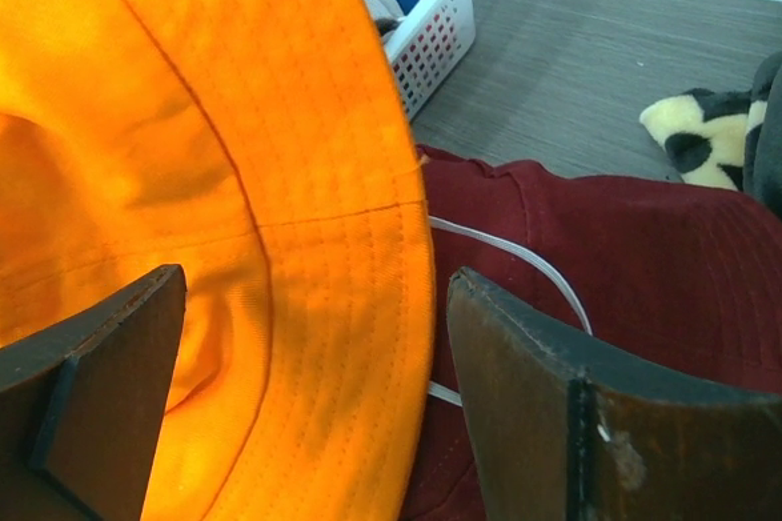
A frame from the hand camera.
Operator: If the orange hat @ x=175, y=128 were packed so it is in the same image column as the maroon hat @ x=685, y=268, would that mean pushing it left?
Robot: No
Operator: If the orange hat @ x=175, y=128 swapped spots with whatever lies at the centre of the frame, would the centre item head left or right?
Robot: Left
